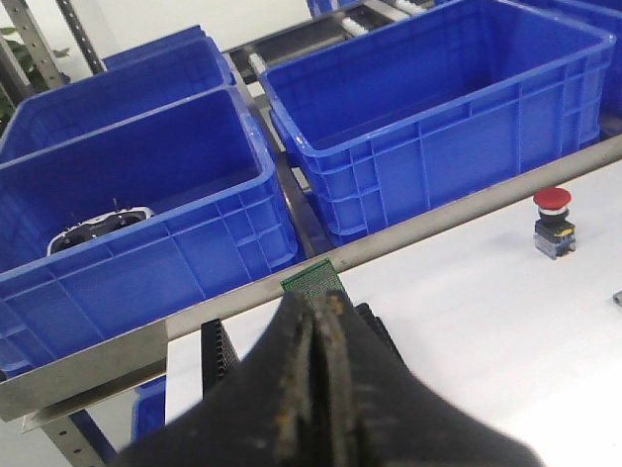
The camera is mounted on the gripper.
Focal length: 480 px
proximity winner pixel (51, 96) vs pixel (329, 58): pixel (329, 58)
proximity winner pixel (415, 322) vs pixel (363, 114): pixel (415, 322)
proximity winner pixel (131, 285) vs pixel (545, 314): pixel (545, 314)
pixel (87, 299) z-depth: 596 mm
pixel (329, 58) ↔ pixel (545, 314) distance: 535 mm
pixel (415, 322) to pixel (51, 96) dist: 910 mm
